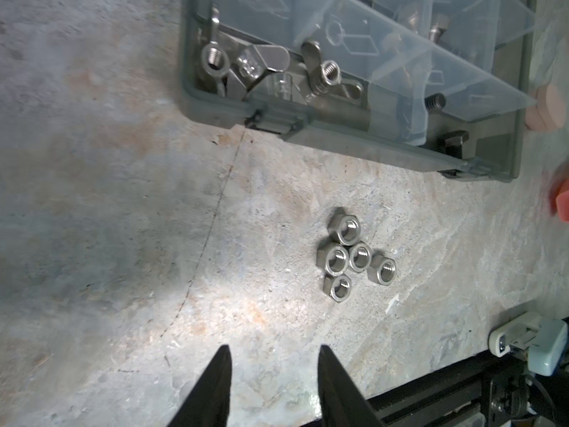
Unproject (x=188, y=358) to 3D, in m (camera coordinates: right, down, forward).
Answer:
(-0.066, 0.093, 0.160)

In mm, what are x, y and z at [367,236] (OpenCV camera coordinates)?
(75, 20, 224)

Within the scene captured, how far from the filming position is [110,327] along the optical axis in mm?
140

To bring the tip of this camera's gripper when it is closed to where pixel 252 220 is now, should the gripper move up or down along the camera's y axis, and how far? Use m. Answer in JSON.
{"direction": "up", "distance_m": 0.048}

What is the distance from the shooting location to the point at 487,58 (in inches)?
7.79

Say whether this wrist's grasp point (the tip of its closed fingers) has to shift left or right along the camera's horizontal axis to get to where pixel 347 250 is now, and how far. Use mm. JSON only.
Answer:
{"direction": "right", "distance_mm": 57}

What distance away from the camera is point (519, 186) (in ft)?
1.091

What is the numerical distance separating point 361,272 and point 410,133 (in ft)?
0.352

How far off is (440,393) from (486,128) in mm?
276

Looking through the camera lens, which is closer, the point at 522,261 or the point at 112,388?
the point at 112,388

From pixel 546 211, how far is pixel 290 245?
417 millimetres

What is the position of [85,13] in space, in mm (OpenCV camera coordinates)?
(-111, -104, 131)

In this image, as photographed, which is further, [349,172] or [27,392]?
[349,172]

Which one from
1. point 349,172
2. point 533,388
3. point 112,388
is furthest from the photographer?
point 533,388

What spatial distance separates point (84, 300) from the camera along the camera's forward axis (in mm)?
134

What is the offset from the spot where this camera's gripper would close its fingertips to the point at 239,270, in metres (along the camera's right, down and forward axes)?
(-0.028, -0.014, 0.081)

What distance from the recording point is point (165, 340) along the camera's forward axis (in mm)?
153

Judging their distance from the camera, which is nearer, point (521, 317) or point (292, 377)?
point (292, 377)

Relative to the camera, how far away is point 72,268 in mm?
131

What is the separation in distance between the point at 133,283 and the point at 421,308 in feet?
0.884

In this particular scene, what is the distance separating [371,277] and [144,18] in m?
0.245

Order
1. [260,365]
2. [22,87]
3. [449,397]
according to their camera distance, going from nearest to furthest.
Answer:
[22,87] < [260,365] < [449,397]

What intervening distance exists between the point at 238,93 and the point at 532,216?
0.430 metres

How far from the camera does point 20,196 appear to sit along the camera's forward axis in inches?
4.76

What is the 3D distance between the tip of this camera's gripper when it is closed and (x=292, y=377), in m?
0.126

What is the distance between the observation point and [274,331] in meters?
0.186

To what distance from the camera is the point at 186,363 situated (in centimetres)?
15.9
